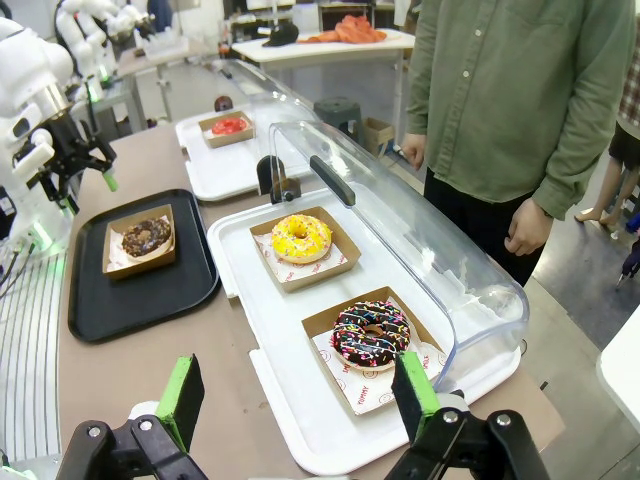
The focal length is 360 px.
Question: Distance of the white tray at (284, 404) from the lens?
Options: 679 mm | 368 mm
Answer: 368 mm

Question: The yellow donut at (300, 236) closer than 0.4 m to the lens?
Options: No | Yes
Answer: No

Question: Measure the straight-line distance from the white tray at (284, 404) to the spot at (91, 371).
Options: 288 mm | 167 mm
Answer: 288 mm

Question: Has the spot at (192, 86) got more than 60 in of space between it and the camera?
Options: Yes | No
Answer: Yes

